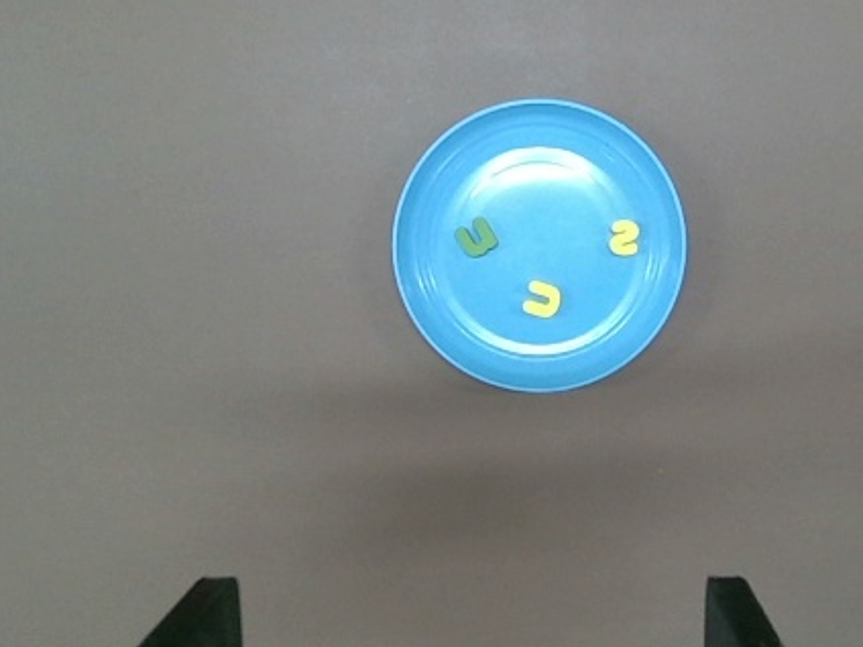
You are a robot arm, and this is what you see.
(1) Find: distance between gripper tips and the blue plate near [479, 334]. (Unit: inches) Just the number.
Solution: 15.4
